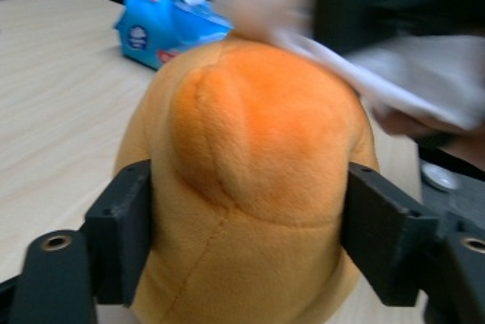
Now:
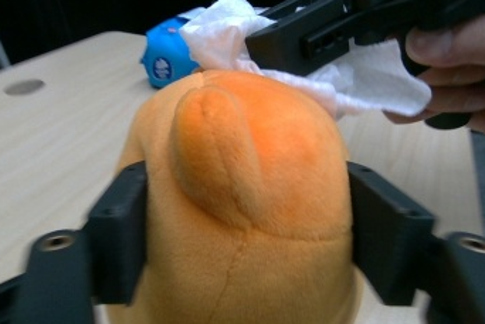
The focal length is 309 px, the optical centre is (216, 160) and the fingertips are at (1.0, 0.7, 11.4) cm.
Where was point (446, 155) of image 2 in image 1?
[396, 168]
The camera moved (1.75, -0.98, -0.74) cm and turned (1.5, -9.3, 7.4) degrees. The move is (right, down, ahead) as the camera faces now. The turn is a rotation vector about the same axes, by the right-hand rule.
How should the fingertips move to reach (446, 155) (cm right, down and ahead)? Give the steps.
In image 1: (396, 168)
Lens distortion: small
Without the rotation = (396, 168) rotated by (-1.5, 9.3, -7.4) degrees = (471, 148)
Shift in x = 471 - 446 = 25 px
Pixels from centre = 471 - 216 = 255 px
Depth = (focal length · move right - pixels from centre · move ahead) / shift = (309 · 1.75 - 255 · (-0.74)) / 25 = (540.75 - (-188.7)) / 25 = 729.45 / 25 = 29.2 cm
Right of the camera ≈ 21.9 cm
Down from the camera ≈ -0.5 cm
From the fingertips = (right, down, depth) - fingertips = (21.9, -0.5, 29.2) - (1.0, 0.7, 11.4) = (20.9, -1.2, 17.8) cm
Would the fingertips close on that exact spot? no
